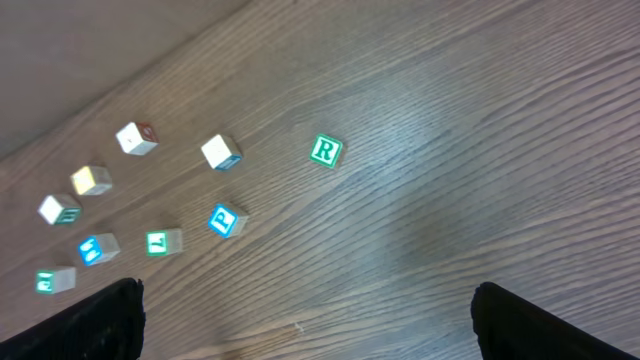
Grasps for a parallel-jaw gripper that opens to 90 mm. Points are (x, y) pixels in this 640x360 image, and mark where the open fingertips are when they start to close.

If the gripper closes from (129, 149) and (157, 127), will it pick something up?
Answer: Yes

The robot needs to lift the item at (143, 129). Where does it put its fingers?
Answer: [[132, 118], [155, 163]]

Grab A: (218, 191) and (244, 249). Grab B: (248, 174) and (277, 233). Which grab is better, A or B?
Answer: A

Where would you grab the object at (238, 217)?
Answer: [[213, 206], [253, 232]]

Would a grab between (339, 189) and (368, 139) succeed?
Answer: No

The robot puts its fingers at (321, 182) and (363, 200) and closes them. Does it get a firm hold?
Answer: No

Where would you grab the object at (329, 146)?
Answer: [[310, 144], [350, 162]]

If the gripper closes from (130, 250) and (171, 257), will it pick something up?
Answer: No

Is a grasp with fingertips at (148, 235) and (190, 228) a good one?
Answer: Yes

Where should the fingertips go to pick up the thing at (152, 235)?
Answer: [[159, 225], [181, 258]]

